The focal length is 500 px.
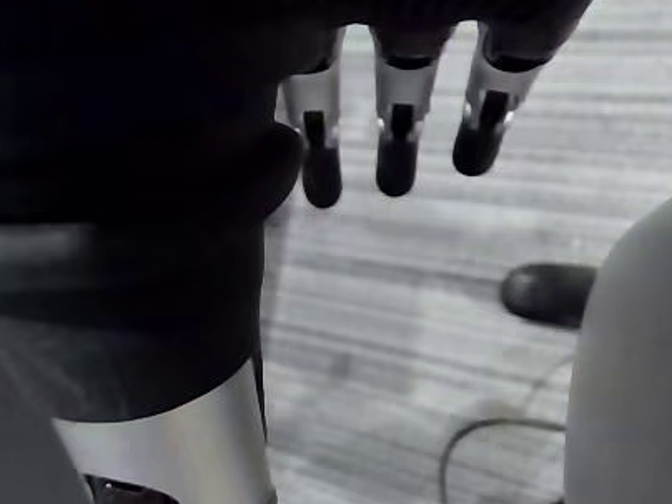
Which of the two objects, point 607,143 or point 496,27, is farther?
point 607,143

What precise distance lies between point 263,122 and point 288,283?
2.004ft

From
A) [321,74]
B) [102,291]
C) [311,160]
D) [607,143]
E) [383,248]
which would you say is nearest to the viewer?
[102,291]

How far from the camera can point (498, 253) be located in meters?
0.556

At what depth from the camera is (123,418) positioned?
0.223 ft

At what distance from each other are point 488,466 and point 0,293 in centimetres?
58.3

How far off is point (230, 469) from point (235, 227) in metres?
0.040

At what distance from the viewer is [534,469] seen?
528 millimetres

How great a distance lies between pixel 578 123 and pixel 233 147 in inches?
21.89

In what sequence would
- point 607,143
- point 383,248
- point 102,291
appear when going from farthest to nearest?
point 383,248
point 607,143
point 102,291

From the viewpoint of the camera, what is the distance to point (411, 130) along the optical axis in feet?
0.529

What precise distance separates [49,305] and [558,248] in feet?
1.784

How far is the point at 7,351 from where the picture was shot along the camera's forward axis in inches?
2.56

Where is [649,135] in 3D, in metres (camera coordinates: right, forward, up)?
(0.328, 0.495, 0.122)

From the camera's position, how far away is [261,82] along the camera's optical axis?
0.206 feet

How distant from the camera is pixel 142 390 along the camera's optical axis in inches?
2.63

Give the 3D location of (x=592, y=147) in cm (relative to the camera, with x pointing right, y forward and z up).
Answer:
(27.9, 51.9, 11.4)

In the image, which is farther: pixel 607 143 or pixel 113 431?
pixel 607 143

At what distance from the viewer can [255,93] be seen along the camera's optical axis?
62 mm

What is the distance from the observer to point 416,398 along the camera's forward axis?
590mm

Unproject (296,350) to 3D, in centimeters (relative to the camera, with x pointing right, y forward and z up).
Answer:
(-4.9, 66.3, -12.7)

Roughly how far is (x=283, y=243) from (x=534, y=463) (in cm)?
40.1

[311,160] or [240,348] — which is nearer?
[240,348]
